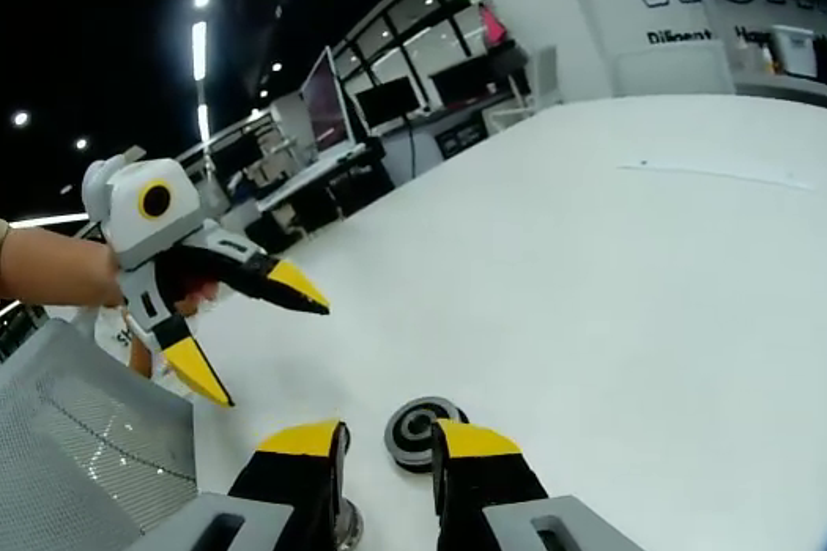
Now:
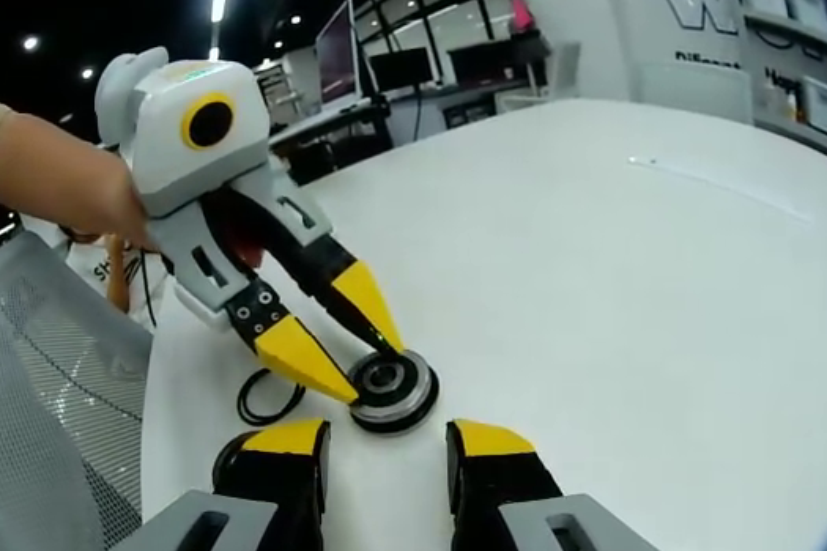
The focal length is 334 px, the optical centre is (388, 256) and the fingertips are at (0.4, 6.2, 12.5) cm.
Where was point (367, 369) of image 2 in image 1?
[404, 419]
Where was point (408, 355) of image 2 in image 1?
[438, 401]
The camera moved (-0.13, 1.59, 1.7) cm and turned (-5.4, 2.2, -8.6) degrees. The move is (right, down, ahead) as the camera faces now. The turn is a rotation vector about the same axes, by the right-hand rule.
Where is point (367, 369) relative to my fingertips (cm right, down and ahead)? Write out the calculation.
Same point in image 1: (404, 419)
Lens distortion: too large to triangulate
Estimated depth ≈ 15.0 cm
Right of the camera ≈ -0.9 cm
Down from the camera ≈ 5.3 cm
Offset = (right, down, depth) - fingertips = (-0.9, 5.3, 15.0) - (0.4, 6.2, 12.5) = (-1.3, -0.9, 2.5) cm
Is that point where the fingertips would close? no
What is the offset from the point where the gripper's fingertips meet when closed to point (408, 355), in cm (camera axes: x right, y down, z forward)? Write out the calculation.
Same point in image 1: (438, 401)
Lens distortion: too large to triangulate
Estimated depth ≈ 15.2 cm
Right of the camera = (x - centre x) · depth / focal length = (408 - 388) · 15.2 / 334 = 0.9 cm
Down from the camera = (y - centre y) · depth / focal length = (355 - 256) · 15.2 / 334 = 4.5 cm
Offset = (right, down, depth) - fingertips = (0.9, 4.5, 15.2) - (0.4, 6.2, 12.5) = (0.5, -1.7, 2.7) cm
Is that point where the fingertips would close? no
